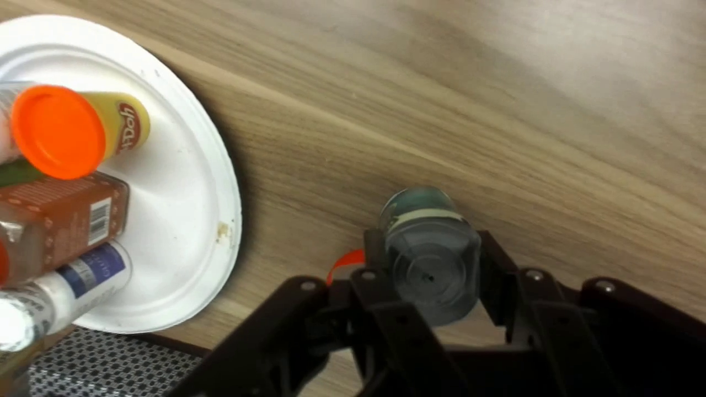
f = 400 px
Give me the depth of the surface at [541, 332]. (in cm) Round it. 9 cm or so.
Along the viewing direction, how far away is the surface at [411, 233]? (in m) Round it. Looks like 0.15 m.
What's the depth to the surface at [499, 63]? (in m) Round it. Its depth is about 0.23 m.
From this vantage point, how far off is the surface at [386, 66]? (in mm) 240 mm.
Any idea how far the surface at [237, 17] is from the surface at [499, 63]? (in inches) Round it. Estimated: 6 in.
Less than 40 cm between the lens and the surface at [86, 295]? yes
